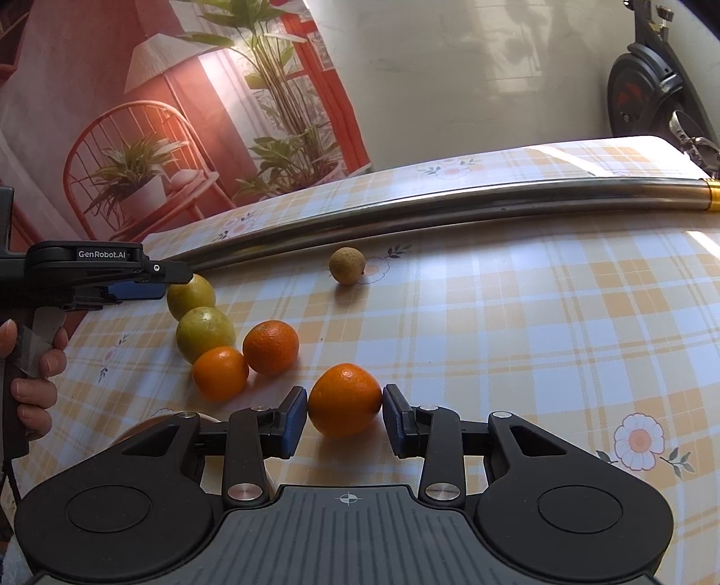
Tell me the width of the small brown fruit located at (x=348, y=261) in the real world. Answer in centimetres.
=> roughly 2.7 centimetres
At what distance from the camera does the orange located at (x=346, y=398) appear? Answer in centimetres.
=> Its depth is about 13.3 centimetres.
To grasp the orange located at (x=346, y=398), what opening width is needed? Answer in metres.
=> It's about 0.029 metres across.
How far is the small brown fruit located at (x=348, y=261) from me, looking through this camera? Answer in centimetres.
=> 24.2 centimetres, roughly.
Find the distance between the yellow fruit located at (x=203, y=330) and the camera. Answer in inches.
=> Estimated at 9.0 inches.
